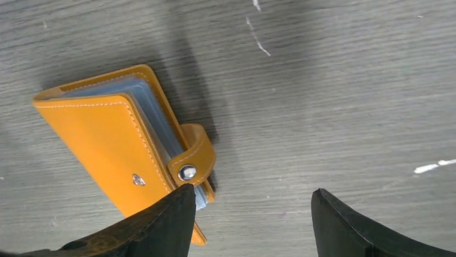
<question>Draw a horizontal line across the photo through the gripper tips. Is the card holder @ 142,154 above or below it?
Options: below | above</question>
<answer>above</answer>
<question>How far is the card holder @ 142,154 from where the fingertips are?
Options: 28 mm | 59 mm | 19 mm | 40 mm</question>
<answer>59 mm</answer>
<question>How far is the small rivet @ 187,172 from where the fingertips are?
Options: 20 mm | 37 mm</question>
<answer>37 mm</answer>
